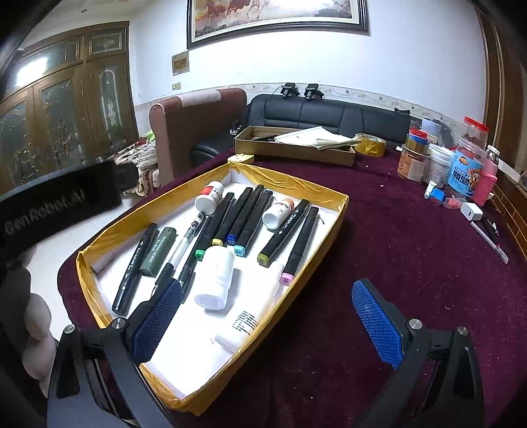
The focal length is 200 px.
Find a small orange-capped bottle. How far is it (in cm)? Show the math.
Position in the image: (278, 211)
Opposite edges: (271, 205), (285, 219)
Size in the image = √((285 - 271)² + (219 - 205)²) = 20 px
True size ≈ 2.6 cm
Distance from the camera = focal length · true size / size in the image = 200 · 2.6 / 20 = 26.0 cm
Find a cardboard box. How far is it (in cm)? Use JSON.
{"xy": [296, 148], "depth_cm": 44.7}
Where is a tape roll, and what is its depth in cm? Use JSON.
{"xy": [371, 143], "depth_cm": 52.7}
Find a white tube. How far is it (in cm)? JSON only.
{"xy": [254, 313], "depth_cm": 14.8}
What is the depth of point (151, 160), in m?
1.366
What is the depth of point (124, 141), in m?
2.377
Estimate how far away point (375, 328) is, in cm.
7.5
